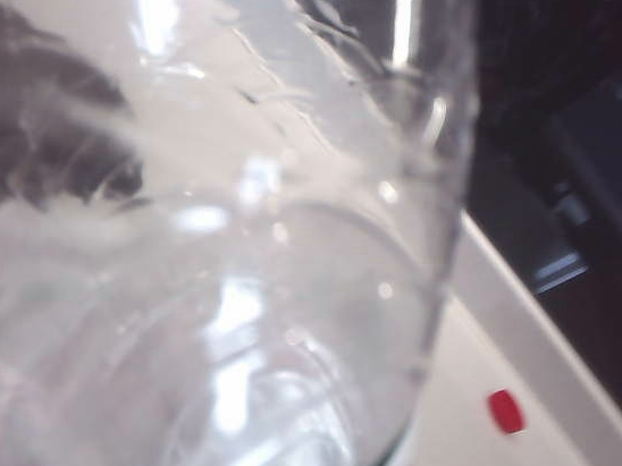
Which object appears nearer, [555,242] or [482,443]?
[482,443]

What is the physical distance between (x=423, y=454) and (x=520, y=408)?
166mm

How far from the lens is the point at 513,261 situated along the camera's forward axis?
48.1 centimetres

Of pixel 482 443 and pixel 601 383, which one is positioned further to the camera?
pixel 601 383

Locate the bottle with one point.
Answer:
(217, 304)

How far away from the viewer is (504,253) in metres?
0.478

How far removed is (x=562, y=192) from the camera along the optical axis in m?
0.501

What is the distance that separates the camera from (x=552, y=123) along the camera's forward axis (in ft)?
1.606

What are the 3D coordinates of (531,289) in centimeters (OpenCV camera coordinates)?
(20.3, 5.2, 48.0)

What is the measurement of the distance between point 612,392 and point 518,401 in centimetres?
10.6

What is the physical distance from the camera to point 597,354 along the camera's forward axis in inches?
19.87

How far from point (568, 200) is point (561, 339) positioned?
0.435 feet

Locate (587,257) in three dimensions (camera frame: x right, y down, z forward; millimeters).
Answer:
(267, 24, 506)

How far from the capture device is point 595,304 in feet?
1.659

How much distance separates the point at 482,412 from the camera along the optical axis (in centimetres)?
40.8

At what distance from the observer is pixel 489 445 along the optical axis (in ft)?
1.266

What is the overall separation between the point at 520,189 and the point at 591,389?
0.196 metres
